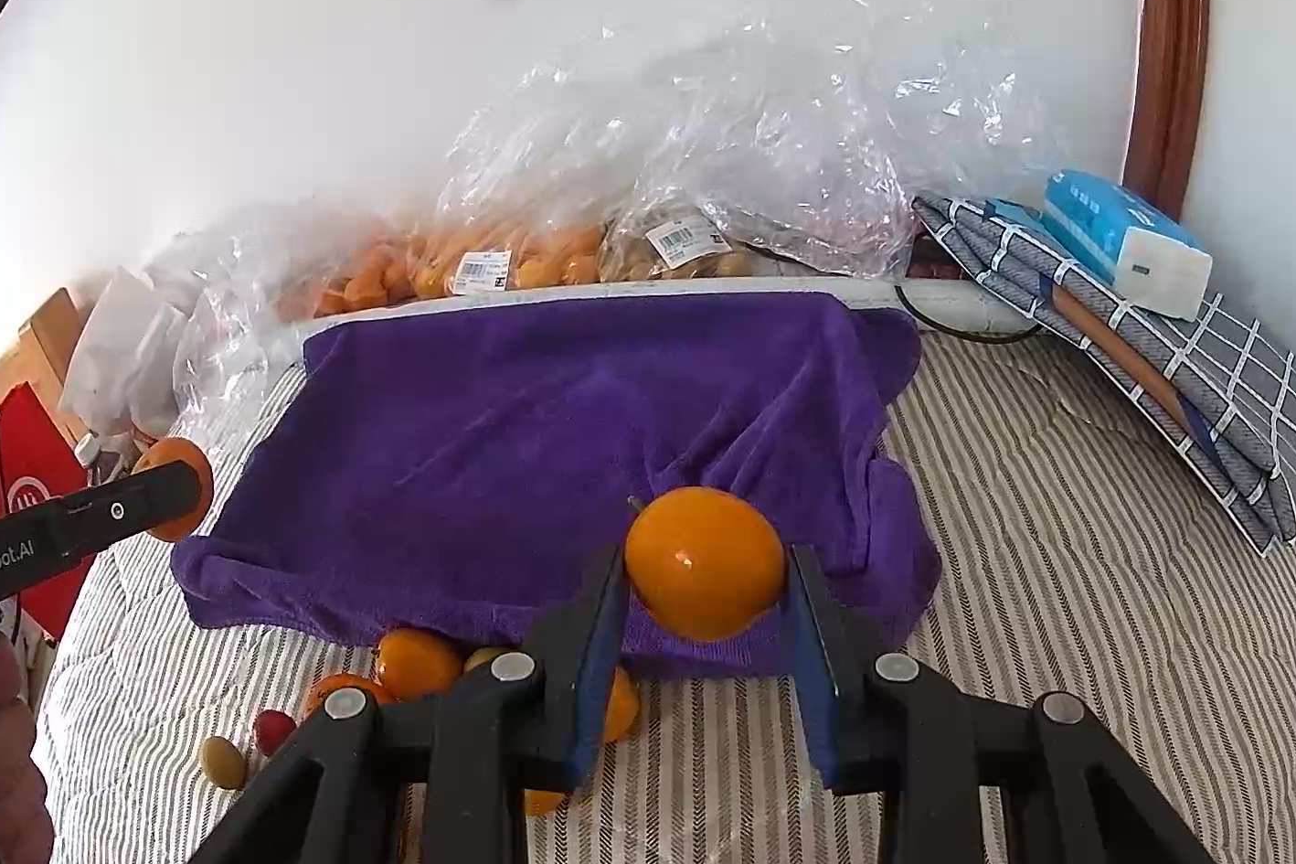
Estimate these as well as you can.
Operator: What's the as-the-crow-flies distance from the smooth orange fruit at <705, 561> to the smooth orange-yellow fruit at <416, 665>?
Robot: Approximately 14.3 centimetres.
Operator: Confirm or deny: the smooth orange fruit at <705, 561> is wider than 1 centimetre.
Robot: Yes
